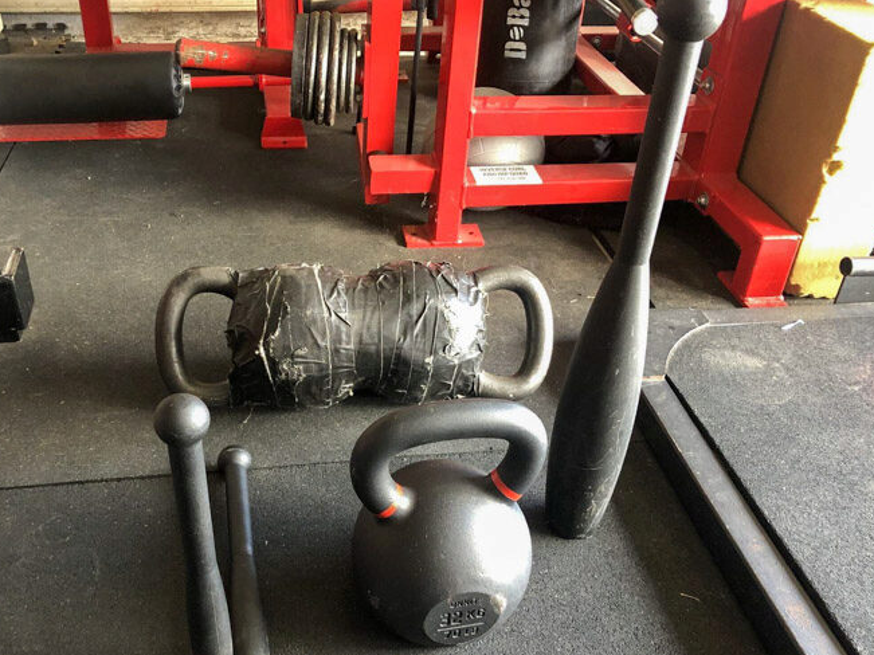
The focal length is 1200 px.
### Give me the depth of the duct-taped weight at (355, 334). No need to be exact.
1.7 m

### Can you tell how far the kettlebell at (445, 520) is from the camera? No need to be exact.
1.4 m

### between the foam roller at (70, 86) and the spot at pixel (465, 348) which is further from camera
The foam roller at (70, 86)

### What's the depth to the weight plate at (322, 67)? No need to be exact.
2.2 m

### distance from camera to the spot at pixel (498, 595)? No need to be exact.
1.4 m

